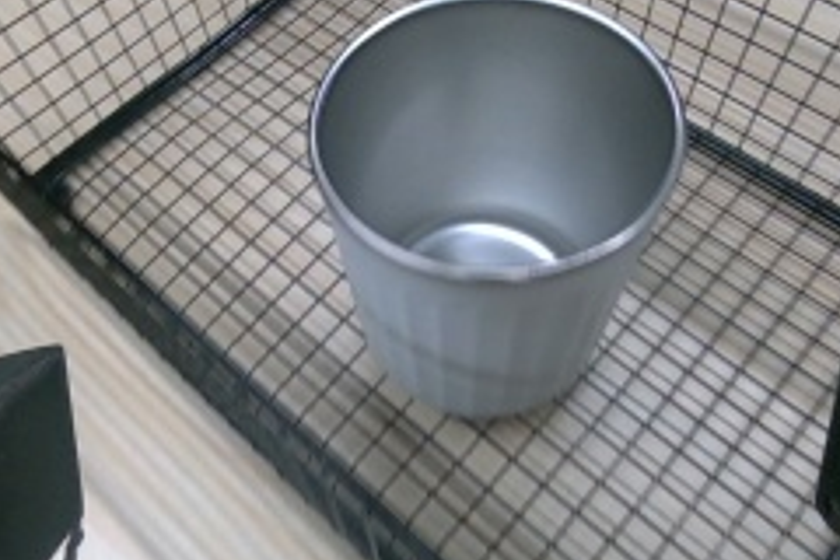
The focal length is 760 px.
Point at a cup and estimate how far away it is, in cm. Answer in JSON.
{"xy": [495, 215], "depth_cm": 27.5}
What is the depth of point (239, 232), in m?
0.30
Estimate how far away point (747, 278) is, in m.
0.27
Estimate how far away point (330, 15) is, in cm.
35.6
